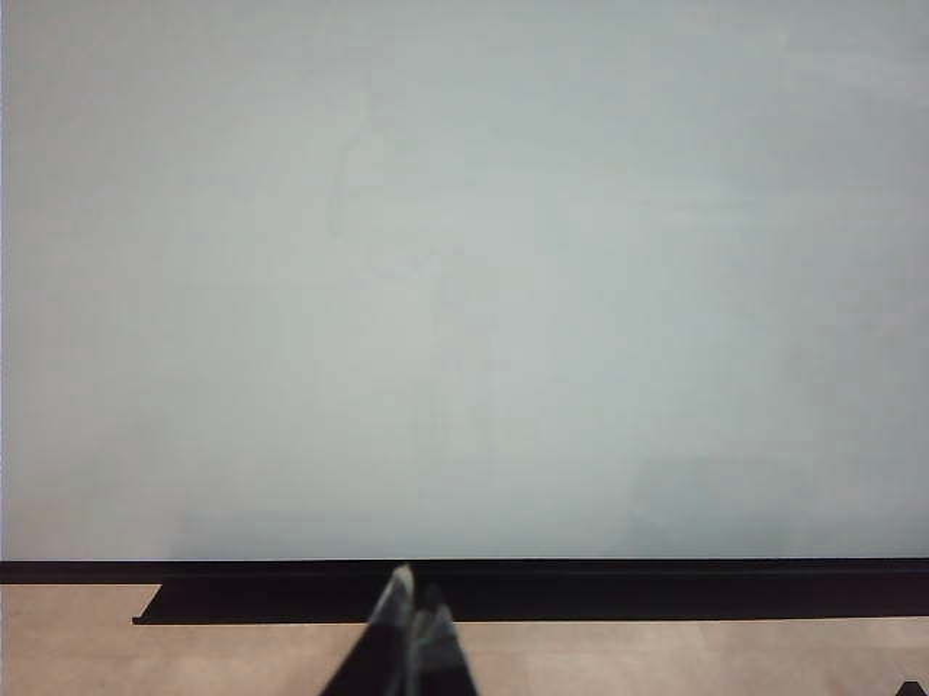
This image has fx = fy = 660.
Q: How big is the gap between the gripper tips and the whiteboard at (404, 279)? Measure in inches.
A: roughly 10.3 in
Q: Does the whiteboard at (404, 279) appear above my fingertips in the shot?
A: yes
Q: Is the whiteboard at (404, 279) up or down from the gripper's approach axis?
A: down
